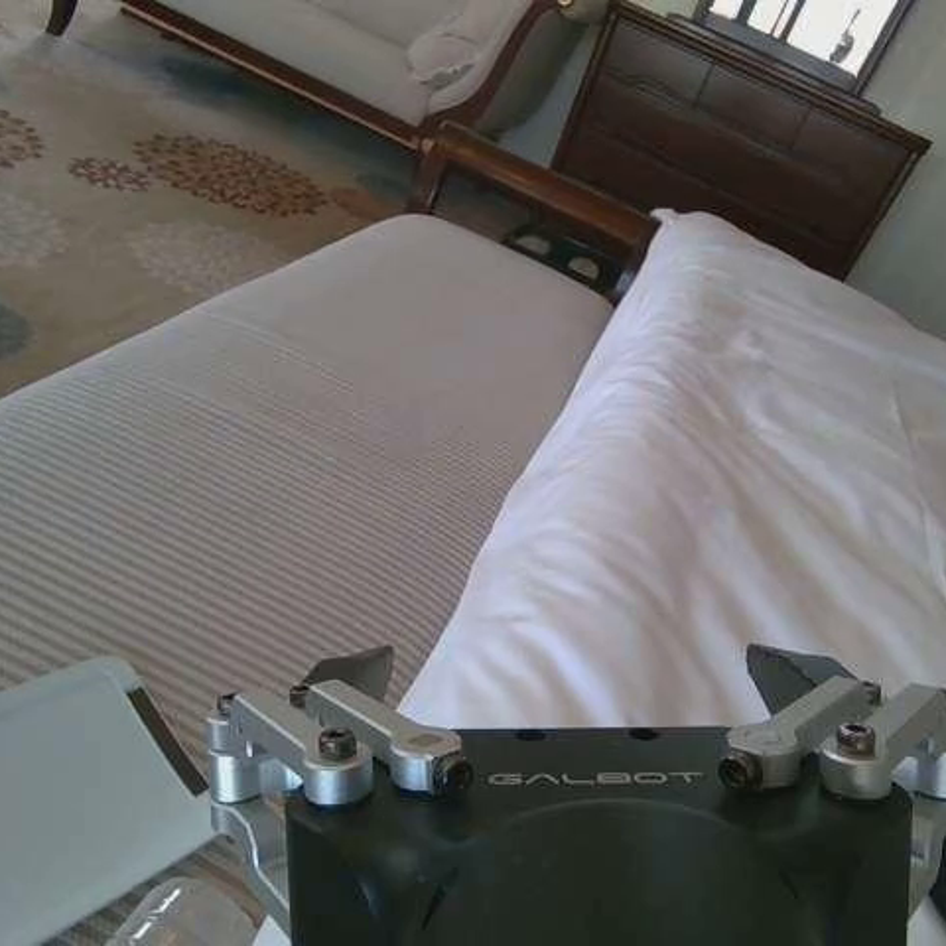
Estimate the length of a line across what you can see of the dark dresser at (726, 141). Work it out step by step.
Real size ≈ 113.3 cm
Edge pixels: (585, 81), (886, 210)
Apparent size = √((886 - 585)² + (210 - 81)²) = 327 px
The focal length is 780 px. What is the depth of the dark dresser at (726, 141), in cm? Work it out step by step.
Distance = focal length × real size / apparent size = 780 × 113.3 / 327 = 270.3 cm
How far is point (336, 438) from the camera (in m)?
0.788
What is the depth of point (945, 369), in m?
1.176
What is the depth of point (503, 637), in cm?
45.0
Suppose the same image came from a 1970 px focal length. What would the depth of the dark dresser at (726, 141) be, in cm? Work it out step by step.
Distance = focal length × real size / apparent size = 1970 × 113.3 / 327 = 682.6 cm
